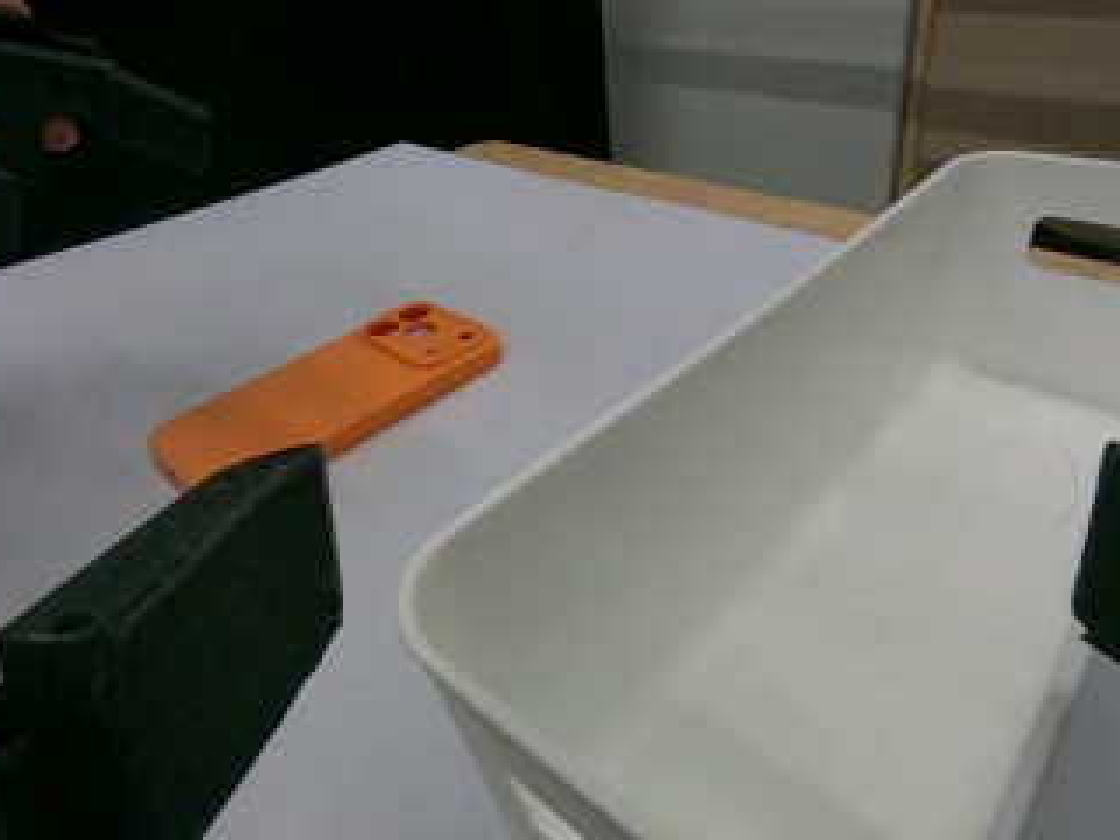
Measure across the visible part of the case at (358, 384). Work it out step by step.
Physical span: about 15.2 cm
Edge pixels: (168, 478), (482, 324)
Apparent span = sqrt((482 - 168)^2 + (478 - 324)^2) = 350 px
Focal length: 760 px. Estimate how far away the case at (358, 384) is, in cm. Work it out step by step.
Depth = focal length * physical span / apparent span = 760 * 15.2 / 350 = 33.0 cm
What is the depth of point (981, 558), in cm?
24.3
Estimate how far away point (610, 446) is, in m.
0.163
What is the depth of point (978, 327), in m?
0.313
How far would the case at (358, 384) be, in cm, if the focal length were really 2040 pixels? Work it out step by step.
Depth = focal length * physical span / apparent span = 2040 * 15.2 / 350 = 88.6 cm
